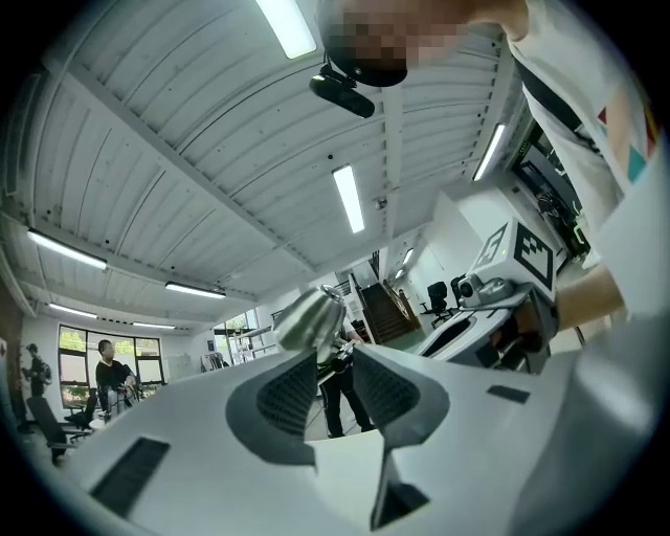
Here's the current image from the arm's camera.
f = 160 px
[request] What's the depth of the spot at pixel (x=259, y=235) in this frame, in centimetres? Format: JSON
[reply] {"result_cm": 244.2}
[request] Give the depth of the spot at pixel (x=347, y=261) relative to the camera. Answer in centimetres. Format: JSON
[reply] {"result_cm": 374.6}
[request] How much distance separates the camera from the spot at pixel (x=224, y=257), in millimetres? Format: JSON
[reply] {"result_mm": 2587}
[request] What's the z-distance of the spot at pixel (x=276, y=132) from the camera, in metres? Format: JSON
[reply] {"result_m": 1.208}
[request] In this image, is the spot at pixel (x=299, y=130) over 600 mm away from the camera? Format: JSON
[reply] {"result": true}
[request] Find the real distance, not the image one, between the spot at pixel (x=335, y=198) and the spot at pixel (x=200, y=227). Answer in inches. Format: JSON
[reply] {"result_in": 80.8}
